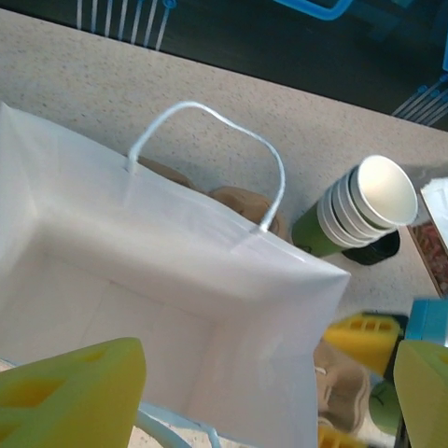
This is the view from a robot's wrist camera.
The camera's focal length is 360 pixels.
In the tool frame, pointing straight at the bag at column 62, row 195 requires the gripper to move down.
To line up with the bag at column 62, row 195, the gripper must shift left.
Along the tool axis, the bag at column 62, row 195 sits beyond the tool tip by 15.8 centimeters.
